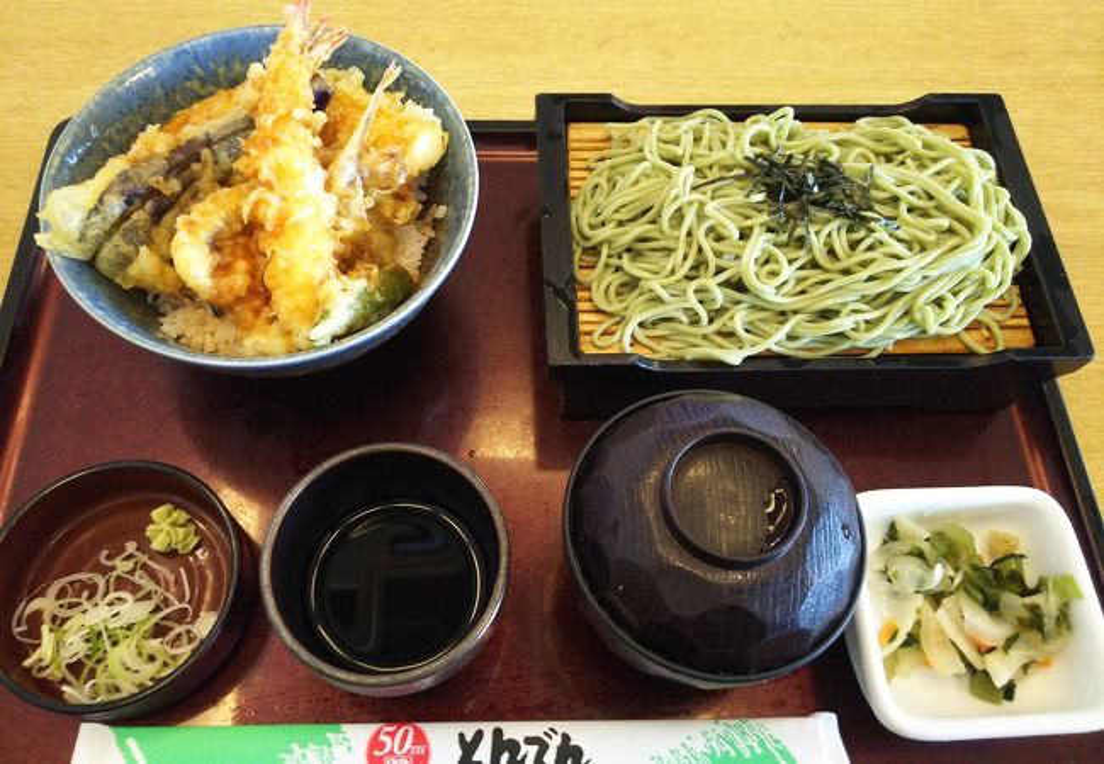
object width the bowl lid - 93 millimetres
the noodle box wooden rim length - 204 millimetres
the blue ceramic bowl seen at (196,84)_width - 166 millimetres
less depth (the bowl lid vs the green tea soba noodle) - The bowl lid
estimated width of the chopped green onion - 67 millimetres
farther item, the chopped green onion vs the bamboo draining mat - The bamboo draining mat
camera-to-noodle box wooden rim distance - 387 millimetres
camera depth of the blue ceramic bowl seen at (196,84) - 419 millimetres
